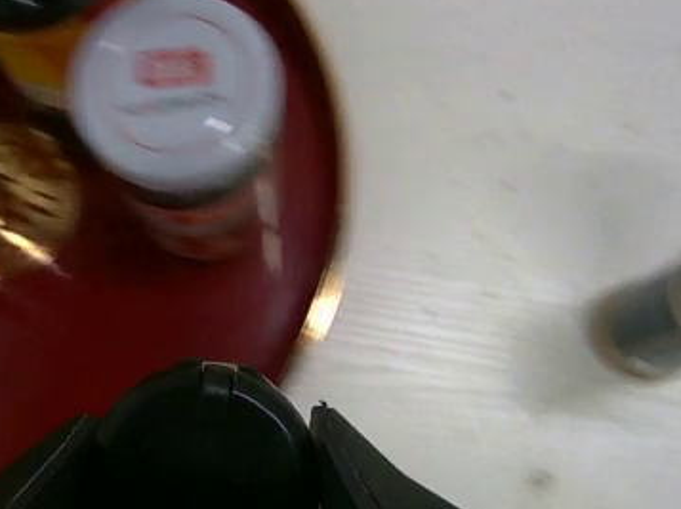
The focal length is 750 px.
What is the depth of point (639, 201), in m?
0.31
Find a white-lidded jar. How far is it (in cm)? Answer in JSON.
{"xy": [178, 82], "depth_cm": 22.3}
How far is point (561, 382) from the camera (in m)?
0.30
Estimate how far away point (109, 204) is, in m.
0.32
